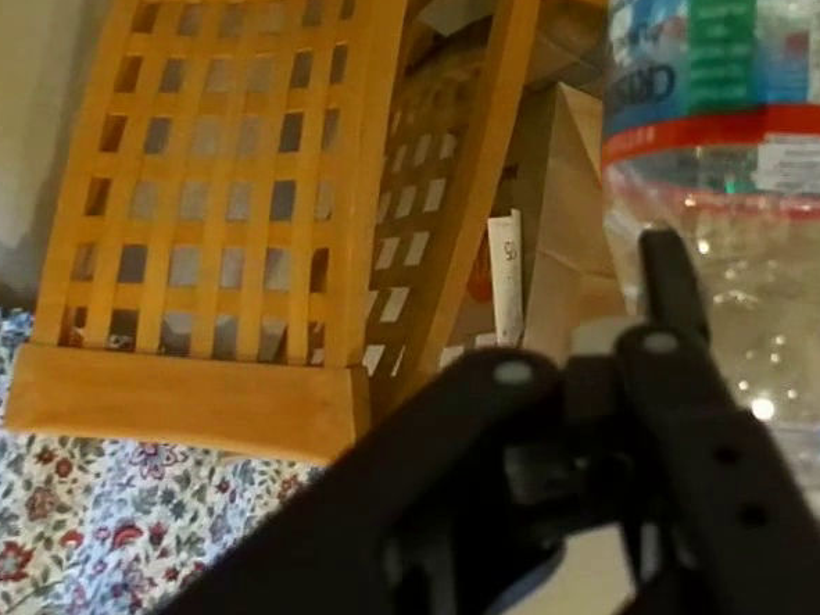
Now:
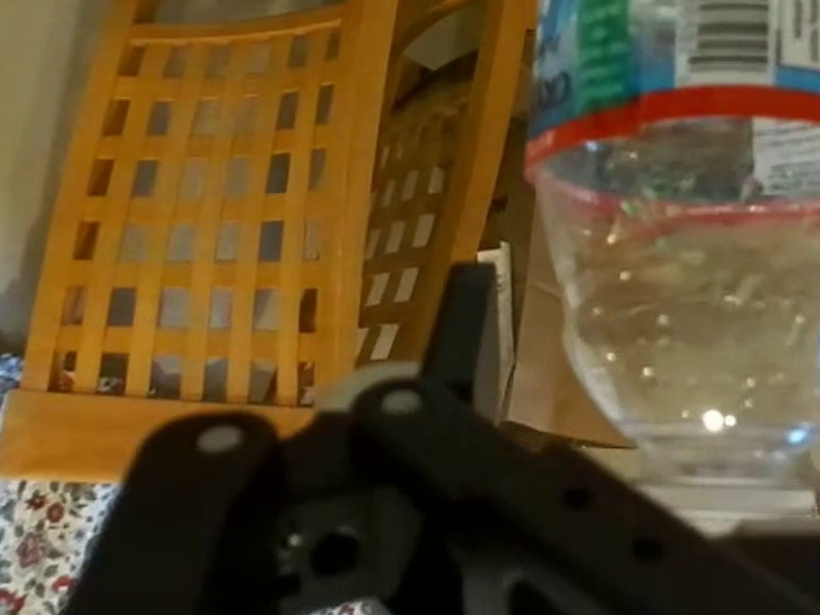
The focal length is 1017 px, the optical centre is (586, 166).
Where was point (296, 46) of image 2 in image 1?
[310, 5]
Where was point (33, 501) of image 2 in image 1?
[42, 456]
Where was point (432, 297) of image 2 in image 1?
[445, 262]
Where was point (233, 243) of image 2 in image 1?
[245, 202]
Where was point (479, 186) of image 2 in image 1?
[491, 153]
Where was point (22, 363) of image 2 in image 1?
[33, 317]
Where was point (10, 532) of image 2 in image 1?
[19, 485]
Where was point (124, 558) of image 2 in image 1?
on the gripper
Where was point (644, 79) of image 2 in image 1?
moved
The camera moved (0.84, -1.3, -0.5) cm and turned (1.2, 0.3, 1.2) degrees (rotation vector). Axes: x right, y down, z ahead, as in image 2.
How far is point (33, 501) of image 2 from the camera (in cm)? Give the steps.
Same point in image 1: (42, 456)
Lens distortion: small
Without the rotation = (42, 456) rotated by (-1.2, -0.3, -1.2) degrees = (38, 492)
Parallax in y = 492 - 501 = -9 px, too small to triangulate
Depth by eye ≈ 107.2 cm
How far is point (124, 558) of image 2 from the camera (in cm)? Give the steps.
Same point in image 1: it moves with the camera, so can't triangulate
Depth by eye ≈ 8.9 cm
